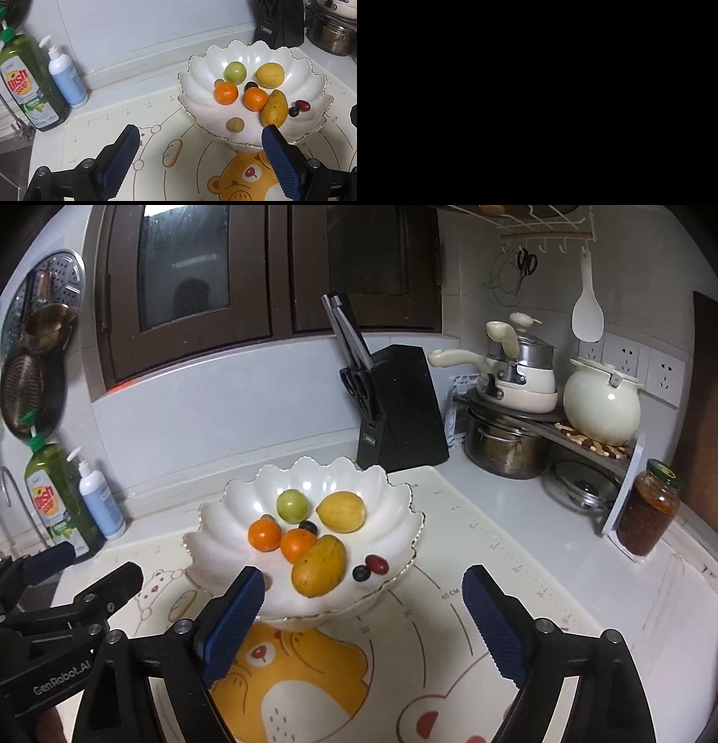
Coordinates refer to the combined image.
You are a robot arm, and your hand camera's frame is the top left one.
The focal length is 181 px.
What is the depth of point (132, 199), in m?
0.213
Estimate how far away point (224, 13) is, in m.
0.490
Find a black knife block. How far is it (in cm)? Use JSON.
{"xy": [282, 8], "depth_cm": 40.4}
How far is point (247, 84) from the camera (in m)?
0.360
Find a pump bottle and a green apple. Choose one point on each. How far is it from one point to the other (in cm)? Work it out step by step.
Pump bottle: at (66, 76), depth ≈ 31.5 cm
Green apple: at (235, 72), depth ≈ 37.4 cm
Difference in the image plane ≈ 36.5 cm
Depth difference = 37.4 - 31.5 = 5.9 cm
Distance = √(difference in the image plane² + depth difference²) = √(36.5² + 5.9²) = 37.0 cm
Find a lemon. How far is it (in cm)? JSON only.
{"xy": [270, 75], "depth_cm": 34.6}
